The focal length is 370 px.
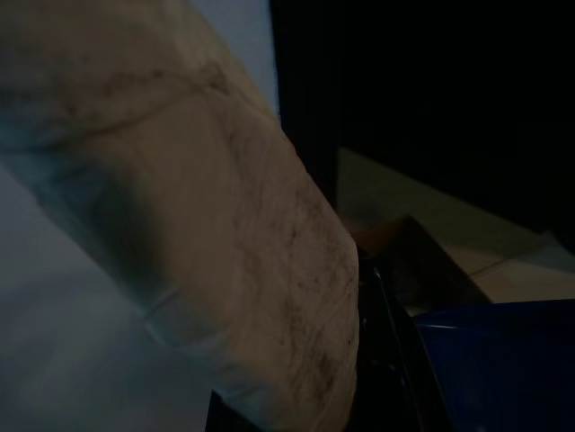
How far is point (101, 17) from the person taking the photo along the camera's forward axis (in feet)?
0.186

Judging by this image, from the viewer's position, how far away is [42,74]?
0.055m

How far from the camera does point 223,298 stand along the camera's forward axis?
0.198ft

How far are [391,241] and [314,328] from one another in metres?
0.811

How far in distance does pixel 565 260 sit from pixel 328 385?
1.045m

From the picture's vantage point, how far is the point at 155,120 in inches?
2.13

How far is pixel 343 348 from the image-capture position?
6.4 cm

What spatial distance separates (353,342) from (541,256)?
1018 millimetres

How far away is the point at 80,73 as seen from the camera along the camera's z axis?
0.182 ft

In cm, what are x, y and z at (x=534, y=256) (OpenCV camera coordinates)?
(60.4, 9.9, 88.0)

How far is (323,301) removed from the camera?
63 millimetres

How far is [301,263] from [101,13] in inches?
2.03

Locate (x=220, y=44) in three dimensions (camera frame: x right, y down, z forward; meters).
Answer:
(-0.013, -0.034, 0.071)

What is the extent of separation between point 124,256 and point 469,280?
2.504 feet

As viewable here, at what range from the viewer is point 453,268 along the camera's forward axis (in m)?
0.737

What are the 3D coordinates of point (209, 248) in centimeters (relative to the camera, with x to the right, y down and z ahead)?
(-1.3, 0.5, 5.9)

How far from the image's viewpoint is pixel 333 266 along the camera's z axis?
66 mm

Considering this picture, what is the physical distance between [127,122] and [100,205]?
1.2cm
